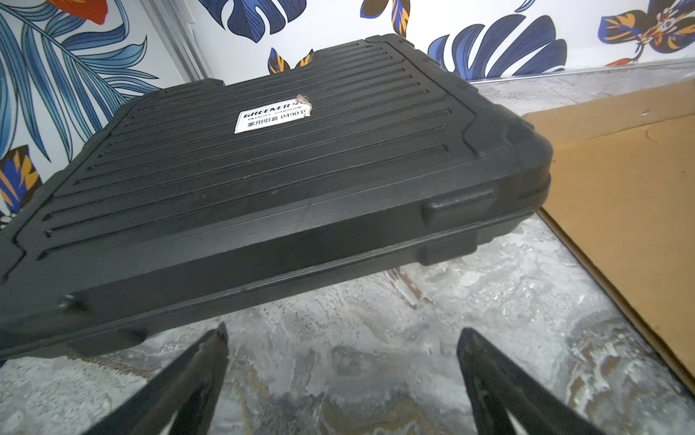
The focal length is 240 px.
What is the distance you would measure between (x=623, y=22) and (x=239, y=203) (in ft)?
1.683

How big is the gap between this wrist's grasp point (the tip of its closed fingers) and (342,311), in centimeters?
7.3

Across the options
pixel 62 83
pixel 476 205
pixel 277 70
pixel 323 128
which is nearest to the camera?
pixel 476 205

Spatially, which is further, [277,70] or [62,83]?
[277,70]

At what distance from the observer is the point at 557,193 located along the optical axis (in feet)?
0.670

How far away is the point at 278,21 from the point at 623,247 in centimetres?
48.5

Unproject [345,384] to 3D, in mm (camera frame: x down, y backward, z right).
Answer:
(96, -139, 2)

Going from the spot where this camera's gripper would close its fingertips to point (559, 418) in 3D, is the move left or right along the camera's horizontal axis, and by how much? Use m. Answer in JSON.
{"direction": "right", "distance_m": 0.050}

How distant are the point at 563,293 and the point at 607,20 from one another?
15.14 inches

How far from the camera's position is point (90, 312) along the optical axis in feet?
0.442

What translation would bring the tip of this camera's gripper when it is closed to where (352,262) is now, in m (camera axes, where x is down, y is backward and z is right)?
(-0.020, -0.043, 0.006)

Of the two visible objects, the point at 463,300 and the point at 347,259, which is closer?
the point at 347,259

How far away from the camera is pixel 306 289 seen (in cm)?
15.8

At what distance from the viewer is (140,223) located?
141 mm

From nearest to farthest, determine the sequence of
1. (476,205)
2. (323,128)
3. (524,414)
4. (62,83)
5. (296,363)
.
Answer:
(524,414), (476,205), (296,363), (323,128), (62,83)

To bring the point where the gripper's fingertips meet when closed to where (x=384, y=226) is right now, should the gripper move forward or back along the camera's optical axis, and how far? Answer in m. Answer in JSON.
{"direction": "forward", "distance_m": 0.032}

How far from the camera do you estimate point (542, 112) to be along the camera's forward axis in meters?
0.286

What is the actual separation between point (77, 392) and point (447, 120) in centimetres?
29.5

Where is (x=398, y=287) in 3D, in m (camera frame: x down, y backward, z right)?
(0.054, -0.172, 0.040)

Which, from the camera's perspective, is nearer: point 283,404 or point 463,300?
point 283,404

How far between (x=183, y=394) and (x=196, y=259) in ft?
0.211

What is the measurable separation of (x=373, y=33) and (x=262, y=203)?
0.362 meters

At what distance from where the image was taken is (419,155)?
0.143 m

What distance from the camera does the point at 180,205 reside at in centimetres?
14.6

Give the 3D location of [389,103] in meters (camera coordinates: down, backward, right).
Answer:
(-0.075, -0.191, 0.037)

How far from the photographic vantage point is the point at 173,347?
0.168m

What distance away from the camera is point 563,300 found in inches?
5.96
